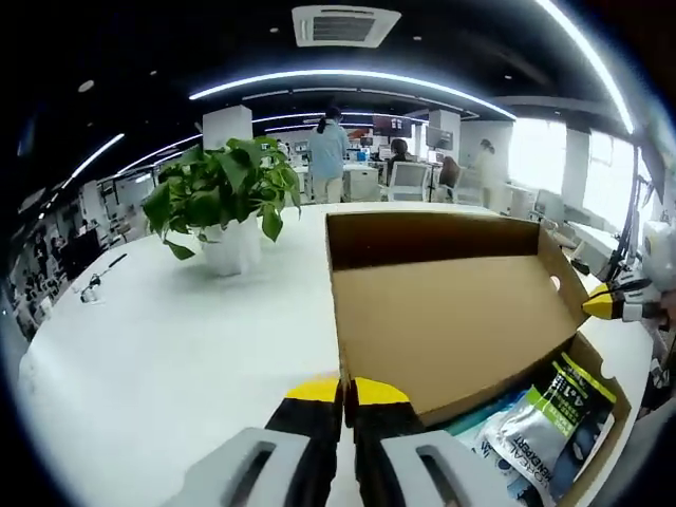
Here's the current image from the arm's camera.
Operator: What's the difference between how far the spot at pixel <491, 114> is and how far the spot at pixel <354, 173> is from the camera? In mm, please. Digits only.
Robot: 767
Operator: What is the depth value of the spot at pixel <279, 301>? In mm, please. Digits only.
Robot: 376
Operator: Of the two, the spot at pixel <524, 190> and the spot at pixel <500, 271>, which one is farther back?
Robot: spot at pixel <524, 190>
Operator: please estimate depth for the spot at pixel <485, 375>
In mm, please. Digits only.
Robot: 137
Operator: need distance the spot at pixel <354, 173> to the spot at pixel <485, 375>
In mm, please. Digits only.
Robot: 3001
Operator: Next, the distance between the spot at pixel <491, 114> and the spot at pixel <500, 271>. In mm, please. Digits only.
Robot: 6191
